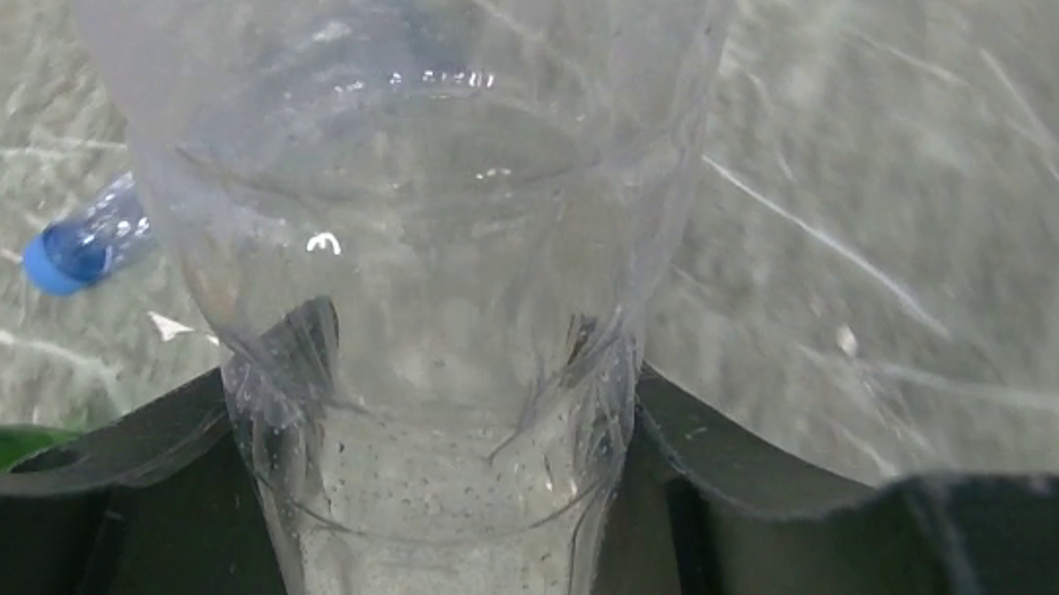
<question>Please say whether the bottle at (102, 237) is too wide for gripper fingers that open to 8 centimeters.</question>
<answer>no</answer>
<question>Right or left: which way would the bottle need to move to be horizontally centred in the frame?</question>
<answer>right</answer>
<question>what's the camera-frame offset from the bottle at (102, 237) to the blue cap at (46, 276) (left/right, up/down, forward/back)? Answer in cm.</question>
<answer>2.4 centimeters to the left, 1.8 centimeters down and 0.6 centimeters back</answer>
